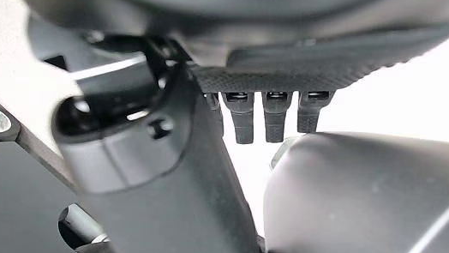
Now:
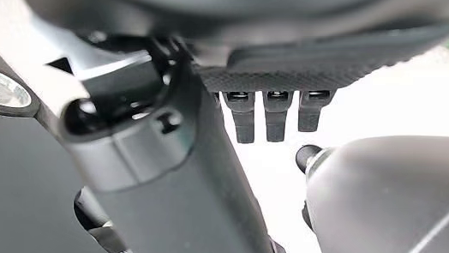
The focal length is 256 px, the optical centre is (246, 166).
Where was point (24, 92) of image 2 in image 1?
[3, 116]
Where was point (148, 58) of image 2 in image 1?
moved
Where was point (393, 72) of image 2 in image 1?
hidden
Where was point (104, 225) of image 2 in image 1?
[94, 240]
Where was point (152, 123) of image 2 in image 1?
moved
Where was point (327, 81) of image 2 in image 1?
on the gripper
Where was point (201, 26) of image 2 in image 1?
on the gripper
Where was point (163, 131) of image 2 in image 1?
moved
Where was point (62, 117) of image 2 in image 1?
on the gripper
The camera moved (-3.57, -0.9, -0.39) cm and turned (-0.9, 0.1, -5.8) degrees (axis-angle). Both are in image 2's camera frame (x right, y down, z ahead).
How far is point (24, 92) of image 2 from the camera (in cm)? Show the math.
Match in image 1: (3, 116)
Lens distortion: small
Without the rotation = (3, 116) rotated by (0.9, -0.1, 5.8) degrees = (8, 87)
Disparity in x = 8 - 24 = -16 px
Pixels from centre = 8 - 246 = -238 px
Depth = (focal length · move right - pixels from centre · move ahead) / disparity = (256 · (-3.57) - (-238) · (-0.39)) / (-16) = (-913.92 - 92.82) / (-16) = -1006.74 / (-16) = 62.9 cm
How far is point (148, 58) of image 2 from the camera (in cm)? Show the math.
Match in image 1: it moved, so can't triangulate
Estimated depth ≈ 5.4 cm
